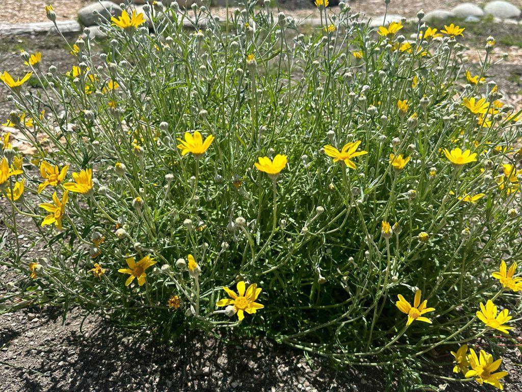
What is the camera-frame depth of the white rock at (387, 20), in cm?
166.5
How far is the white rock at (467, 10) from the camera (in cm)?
179.5
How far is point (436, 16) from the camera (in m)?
1.746
